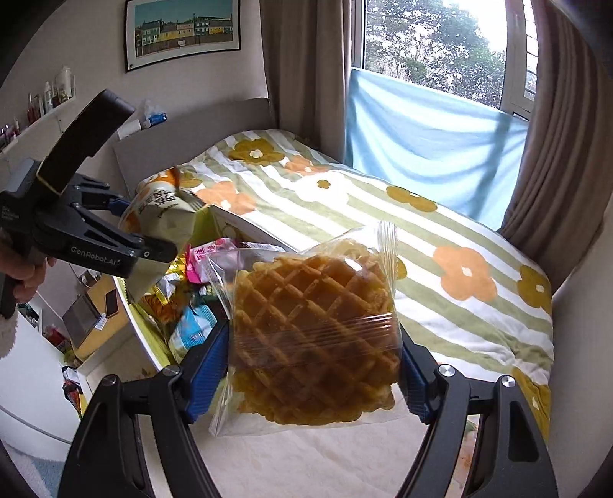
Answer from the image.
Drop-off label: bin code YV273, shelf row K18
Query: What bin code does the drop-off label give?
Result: The bin code on the label is YV273.
Query: What's farther from the viewpoint: point column 306, row 369 or the blue sheet at pixel column 428, row 138?
Result: The blue sheet at pixel column 428, row 138.
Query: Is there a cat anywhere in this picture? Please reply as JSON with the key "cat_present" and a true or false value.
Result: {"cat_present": false}
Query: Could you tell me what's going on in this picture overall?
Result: A black gripper in the foreground holds a clear packet of waffle-patterned snacks, while a second gripper held by a person at the left grips another wrapped item over a box of colourful packets. Behind them is a bed with a flower-and-stripe cover, next to a window with brown curtains and a light blue cloth hung across its lower part.
Query: What's the distance from my viewpoint to point column 131, row 307?
Result: 28.5 centimetres.
Query: What's the camera depth reading for point column 198, row 319?
Result: Around 29.8 centimetres.
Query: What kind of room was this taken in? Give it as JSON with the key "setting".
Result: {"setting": "bedroom"}
